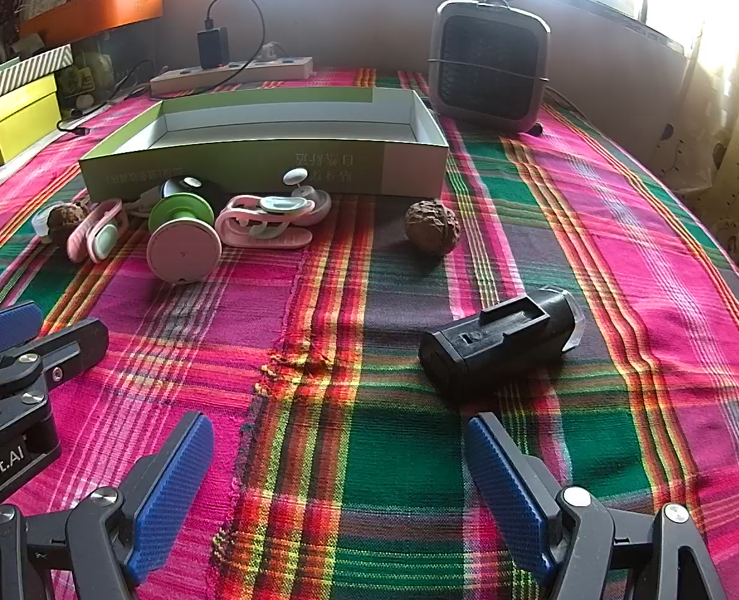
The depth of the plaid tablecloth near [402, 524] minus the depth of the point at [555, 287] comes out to -0.082 metres.
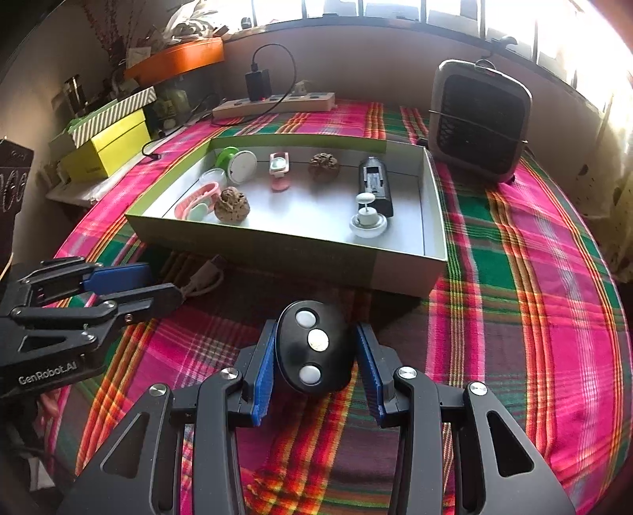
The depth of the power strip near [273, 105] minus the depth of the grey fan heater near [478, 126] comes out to 0.210 metres.
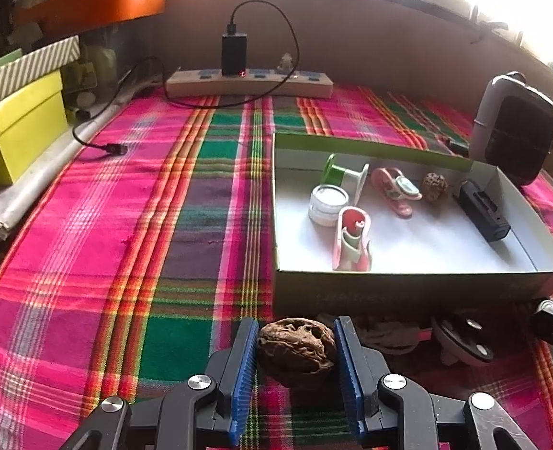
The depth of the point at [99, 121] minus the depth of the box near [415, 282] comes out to 0.211 metres.
